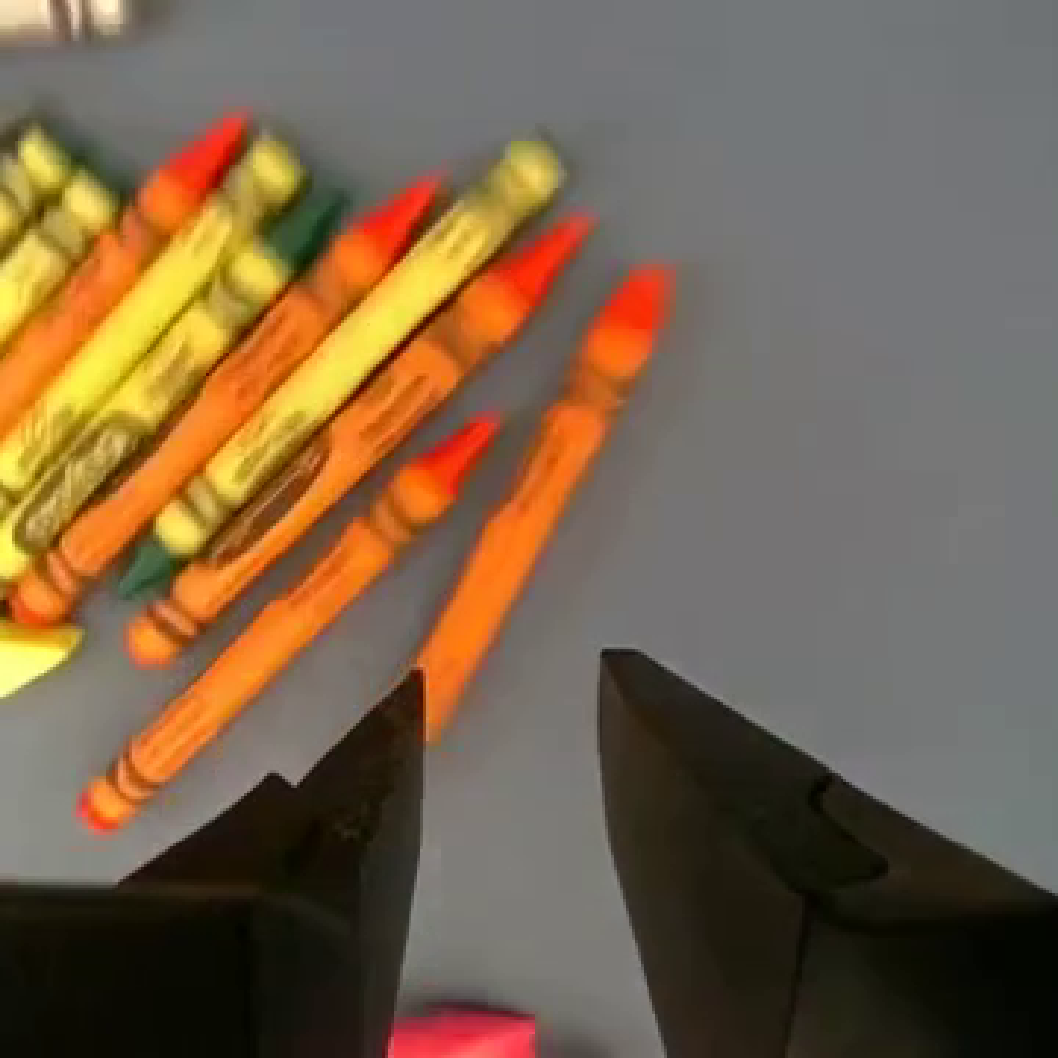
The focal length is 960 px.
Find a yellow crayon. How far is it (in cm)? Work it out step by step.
Location: (462, 239)
Endpoints: (166, 547), (551, 151)
Span in pixels = sqrt((551 - 166)^2 + (547 - 151)^2) = 552 px
Real span ≈ 7.8 cm
Distance = focal length * real span / span in pixels = 960 * 7.8 / 552 = 13.6 cm
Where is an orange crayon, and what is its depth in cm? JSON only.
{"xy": [424, 489], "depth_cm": 13.3}
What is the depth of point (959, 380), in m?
0.126
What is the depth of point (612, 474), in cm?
13.6
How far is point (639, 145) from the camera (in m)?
0.129
